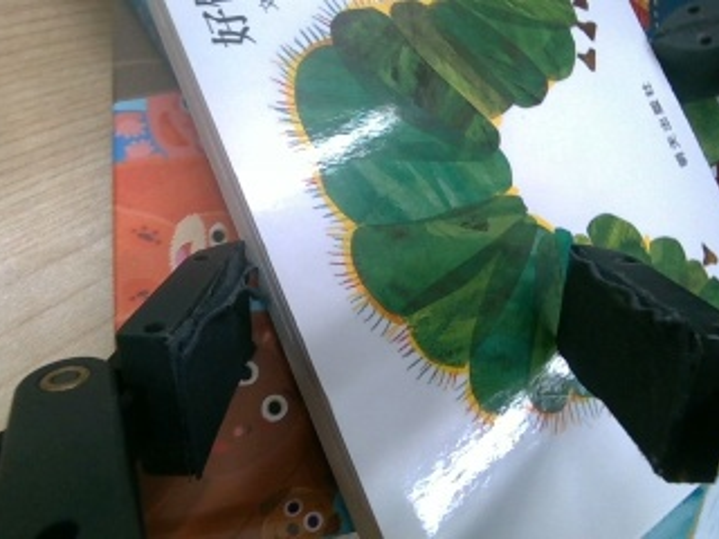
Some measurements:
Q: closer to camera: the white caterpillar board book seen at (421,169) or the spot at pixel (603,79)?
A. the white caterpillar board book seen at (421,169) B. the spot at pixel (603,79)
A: A
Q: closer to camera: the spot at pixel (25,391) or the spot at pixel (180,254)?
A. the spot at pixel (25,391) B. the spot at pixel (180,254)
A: A
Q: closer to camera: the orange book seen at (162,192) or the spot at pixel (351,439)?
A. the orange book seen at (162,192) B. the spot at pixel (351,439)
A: B
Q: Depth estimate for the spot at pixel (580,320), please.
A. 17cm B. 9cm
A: B
